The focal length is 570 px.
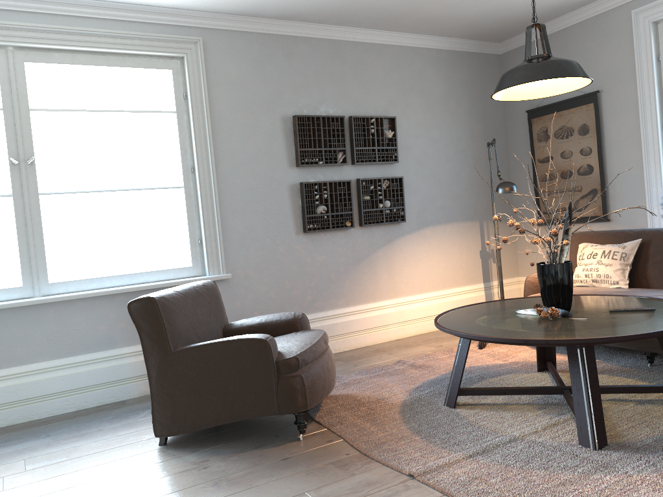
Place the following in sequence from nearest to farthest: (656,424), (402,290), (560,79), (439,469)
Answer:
1. (439,469)
2. (656,424)
3. (560,79)
4. (402,290)

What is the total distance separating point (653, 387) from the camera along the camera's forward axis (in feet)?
9.62

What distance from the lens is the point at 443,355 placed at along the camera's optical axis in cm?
424

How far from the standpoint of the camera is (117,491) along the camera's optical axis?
250cm

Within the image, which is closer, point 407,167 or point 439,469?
point 439,469

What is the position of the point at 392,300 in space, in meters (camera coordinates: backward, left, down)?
(-5.15, -0.55, 0.50)

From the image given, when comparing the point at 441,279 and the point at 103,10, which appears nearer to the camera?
the point at 103,10

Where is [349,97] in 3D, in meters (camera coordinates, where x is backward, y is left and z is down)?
(-4.98, -0.16, -1.28)

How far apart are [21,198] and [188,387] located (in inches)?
73.2

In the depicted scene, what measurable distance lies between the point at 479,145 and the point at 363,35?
5.31 feet

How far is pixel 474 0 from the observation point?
15.0 feet

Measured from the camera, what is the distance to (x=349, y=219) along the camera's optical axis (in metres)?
4.89

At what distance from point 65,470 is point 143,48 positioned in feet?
9.27

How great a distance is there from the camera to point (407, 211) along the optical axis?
5.27m

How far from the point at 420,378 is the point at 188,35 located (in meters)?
2.99

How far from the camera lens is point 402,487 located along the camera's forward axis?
2278 millimetres

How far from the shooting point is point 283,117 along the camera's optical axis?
4.66 m

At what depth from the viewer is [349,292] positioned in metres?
4.94

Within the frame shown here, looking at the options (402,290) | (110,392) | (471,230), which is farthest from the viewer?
(471,230)

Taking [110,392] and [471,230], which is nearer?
[110,392]

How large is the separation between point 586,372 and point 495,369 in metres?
1.25

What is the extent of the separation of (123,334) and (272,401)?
65.5 inches

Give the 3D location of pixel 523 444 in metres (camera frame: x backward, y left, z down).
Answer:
(-2.55, -0.85, 0.89)
